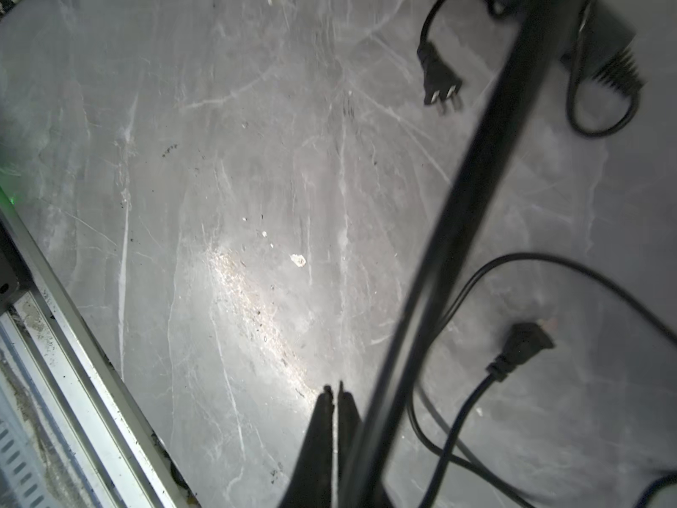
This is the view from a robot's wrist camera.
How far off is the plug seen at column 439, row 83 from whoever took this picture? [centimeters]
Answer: about 21.5 cm
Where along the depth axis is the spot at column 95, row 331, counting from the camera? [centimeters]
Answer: about 25.7 cm
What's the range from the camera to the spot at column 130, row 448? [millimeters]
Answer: about 251 mm
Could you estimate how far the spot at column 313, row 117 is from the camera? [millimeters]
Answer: about 238 mm
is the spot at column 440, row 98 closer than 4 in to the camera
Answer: no
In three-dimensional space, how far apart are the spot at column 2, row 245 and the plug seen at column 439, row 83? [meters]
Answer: about 0.414 m
